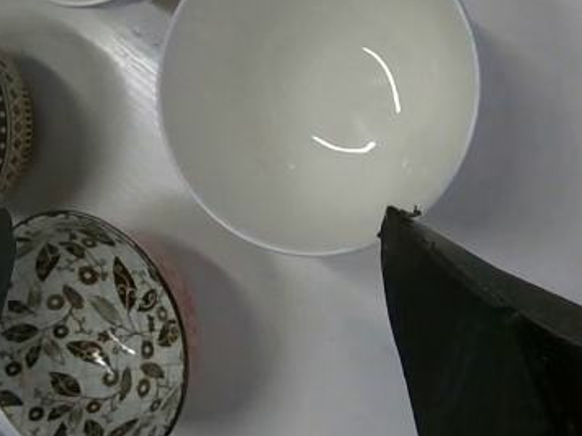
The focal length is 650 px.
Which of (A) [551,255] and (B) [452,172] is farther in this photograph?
(A) [551,255]

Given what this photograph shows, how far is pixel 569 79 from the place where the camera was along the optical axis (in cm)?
25.5

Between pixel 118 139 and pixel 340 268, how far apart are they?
0.428 feet

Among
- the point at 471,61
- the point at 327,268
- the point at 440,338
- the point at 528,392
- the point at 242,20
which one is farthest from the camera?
the point at 327,268

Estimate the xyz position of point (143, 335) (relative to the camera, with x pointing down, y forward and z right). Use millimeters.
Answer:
(59, 328, -75)

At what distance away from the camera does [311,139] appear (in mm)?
272

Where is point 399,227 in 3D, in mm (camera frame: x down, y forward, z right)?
(2, 142, 23)

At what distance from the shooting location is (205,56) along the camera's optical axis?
24.8 centimetres

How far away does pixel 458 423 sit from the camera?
10.9 centimetres

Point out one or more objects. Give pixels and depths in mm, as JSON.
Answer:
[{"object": "white bowl", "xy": [319, 85], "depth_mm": 271}]

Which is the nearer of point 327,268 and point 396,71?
point 396,71

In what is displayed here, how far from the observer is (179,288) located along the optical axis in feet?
0.951

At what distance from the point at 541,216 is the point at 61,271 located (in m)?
0.226

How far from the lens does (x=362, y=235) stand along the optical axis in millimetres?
228

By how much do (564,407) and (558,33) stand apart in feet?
0.695

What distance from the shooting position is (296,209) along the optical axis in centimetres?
25.0

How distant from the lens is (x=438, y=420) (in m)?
0.119

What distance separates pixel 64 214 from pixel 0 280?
14.4 centimetres
